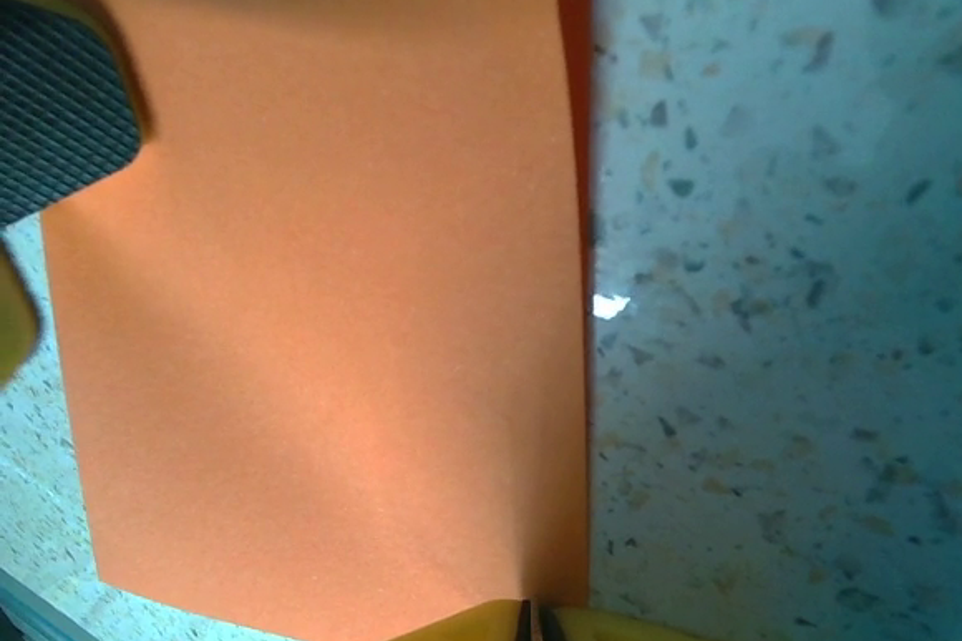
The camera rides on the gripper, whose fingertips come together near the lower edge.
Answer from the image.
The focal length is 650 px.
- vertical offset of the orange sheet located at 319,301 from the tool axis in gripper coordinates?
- It's 46mm up in the gripper's frame.
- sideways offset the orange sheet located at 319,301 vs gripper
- 28mm to the left or so.
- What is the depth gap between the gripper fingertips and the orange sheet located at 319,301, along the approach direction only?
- The orange sheet located at 319,301: 9mm.
